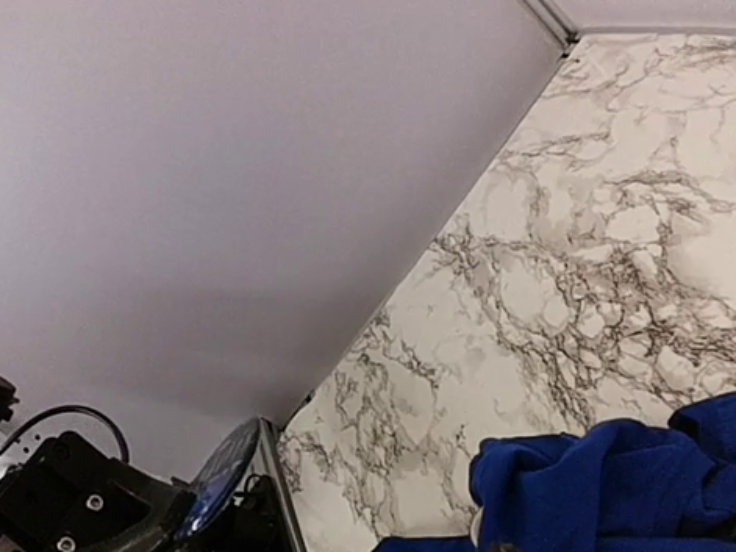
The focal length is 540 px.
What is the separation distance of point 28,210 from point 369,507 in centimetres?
52.8

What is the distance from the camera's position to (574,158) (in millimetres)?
539

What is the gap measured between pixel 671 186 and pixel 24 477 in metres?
0.49

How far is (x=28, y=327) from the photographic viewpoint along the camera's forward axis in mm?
614

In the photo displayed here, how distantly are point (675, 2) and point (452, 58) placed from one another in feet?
1.01

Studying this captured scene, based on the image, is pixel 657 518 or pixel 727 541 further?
pixel 657 518

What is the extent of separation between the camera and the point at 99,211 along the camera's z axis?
0.60 metres

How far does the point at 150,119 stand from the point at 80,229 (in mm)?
161

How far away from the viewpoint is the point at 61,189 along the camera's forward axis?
579 mm

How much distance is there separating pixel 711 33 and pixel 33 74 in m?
0.76

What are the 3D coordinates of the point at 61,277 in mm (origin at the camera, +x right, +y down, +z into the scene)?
(-389, -2, 612)

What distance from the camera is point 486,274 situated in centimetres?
55.7

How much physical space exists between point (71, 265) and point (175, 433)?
29.2 cm

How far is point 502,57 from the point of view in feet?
2.35

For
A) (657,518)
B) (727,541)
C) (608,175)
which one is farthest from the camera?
(608,175)

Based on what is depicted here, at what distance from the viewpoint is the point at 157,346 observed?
68.4cm

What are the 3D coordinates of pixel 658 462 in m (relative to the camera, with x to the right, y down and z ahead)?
(0.160, 0.098, 0.253)

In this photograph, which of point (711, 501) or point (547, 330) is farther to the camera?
point (547, 330)

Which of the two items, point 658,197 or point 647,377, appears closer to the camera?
point 647,377

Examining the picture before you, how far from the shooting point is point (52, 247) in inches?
23.50

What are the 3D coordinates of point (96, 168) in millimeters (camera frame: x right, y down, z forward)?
(-326, -134, 587)

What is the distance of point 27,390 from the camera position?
0.64 meters

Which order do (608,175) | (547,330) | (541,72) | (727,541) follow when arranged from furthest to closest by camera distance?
(541,72)
(608,175)
(547,330)
(727,541)
